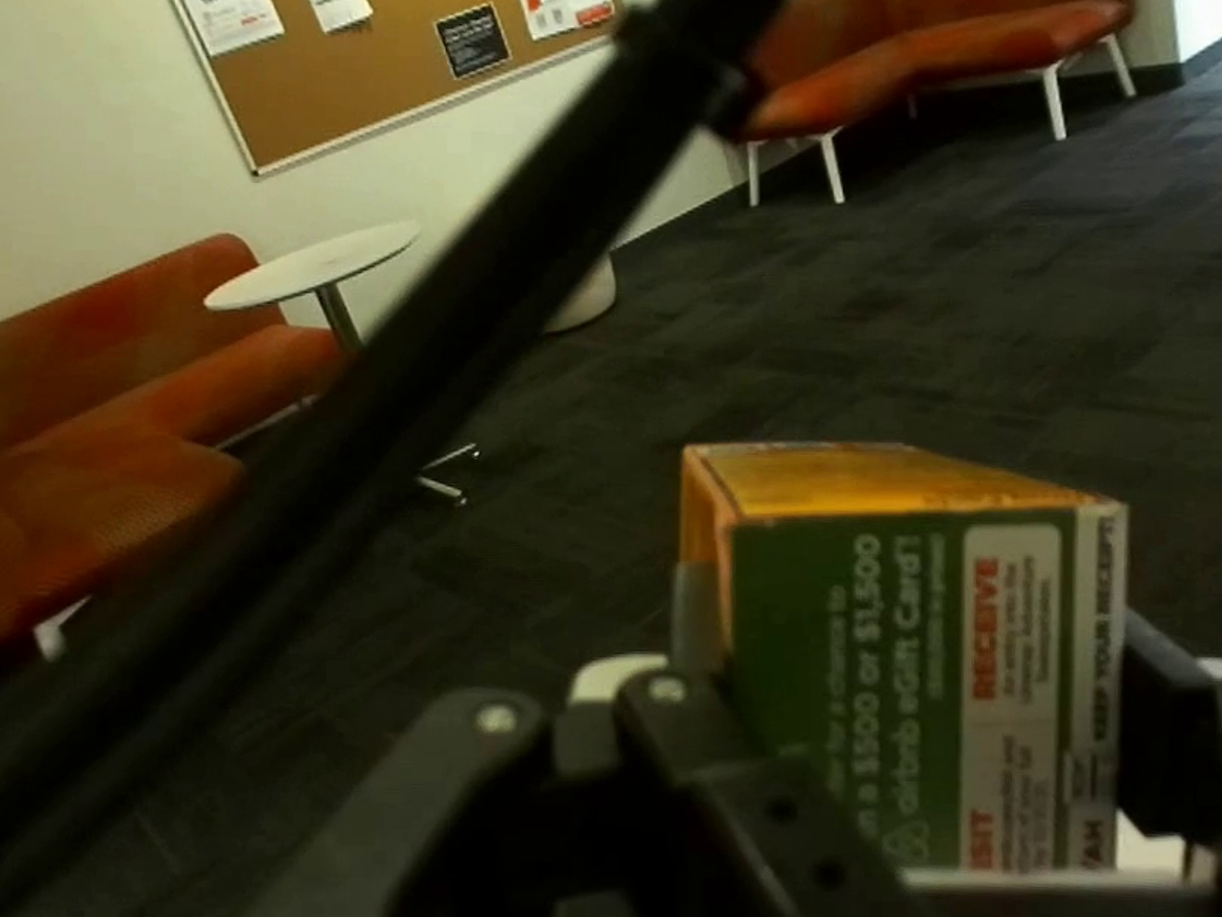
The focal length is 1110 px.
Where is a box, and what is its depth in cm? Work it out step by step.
Position in the image: (923, 573)
Opposite edges: (728, 651), (1118, 662)
Apparent size = √((1118 - 728)² + (662 - 651)²) = 390 px
Physical size ≈ 4.8 cm
Depth = focal length × physical size / apparent size = 1110 × 4.8 / 390 = 13.7 cm
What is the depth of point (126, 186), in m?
3.693
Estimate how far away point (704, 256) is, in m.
4.901
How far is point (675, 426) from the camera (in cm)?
328.9
